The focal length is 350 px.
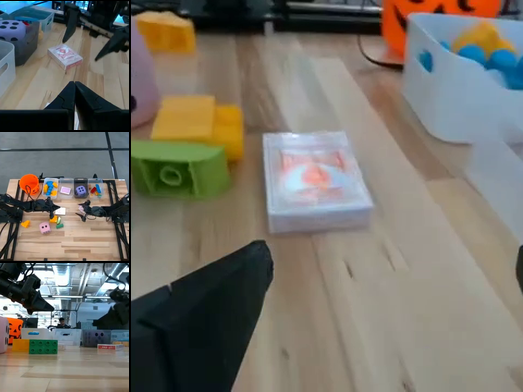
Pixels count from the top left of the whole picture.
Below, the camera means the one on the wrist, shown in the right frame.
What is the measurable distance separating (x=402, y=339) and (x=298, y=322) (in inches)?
2.12

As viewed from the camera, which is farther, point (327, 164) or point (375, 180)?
point (375, 180)

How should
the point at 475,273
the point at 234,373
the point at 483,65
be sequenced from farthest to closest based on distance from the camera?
the point at 483,65, the point at 475,273, the point at 234,373

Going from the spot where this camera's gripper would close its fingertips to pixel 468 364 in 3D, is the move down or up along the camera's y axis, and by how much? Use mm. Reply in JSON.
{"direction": "down", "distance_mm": 64}

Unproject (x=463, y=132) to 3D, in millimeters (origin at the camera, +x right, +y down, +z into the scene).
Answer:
(124, -58, 310)

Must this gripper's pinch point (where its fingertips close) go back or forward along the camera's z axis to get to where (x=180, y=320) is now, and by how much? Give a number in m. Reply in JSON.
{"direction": "back", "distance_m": 0.041}

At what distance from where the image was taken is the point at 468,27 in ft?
1.206

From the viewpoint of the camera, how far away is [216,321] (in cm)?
7.8

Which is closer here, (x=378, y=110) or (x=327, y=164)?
(x=327, y=164)

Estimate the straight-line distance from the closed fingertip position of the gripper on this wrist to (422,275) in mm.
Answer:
110

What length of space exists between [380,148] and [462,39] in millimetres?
162

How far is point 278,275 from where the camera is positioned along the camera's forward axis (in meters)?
0.204

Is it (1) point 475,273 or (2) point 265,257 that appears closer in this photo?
(2) point 265,257

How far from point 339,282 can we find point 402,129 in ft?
0.633

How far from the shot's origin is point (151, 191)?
24.6 cm

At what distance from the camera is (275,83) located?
39.8cm

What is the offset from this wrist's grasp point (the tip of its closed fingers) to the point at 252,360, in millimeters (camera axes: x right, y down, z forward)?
(-56, 57, 60)

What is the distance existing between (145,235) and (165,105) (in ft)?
0.350

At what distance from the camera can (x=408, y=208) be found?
25.4 cm

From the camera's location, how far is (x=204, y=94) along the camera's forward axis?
367 millimetres

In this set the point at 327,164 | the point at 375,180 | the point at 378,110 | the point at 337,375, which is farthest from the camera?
the point at 378,110

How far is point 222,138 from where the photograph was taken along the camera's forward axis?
264 millimetres

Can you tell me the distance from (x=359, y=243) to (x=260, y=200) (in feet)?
0.252

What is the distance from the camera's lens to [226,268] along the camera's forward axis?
0.288ft

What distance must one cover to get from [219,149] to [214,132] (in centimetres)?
3.0

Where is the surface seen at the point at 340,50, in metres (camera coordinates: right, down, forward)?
(0.020, -0.203, 0.497)

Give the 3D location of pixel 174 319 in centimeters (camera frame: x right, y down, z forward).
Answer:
(-2.7, 2.2, 6.5)
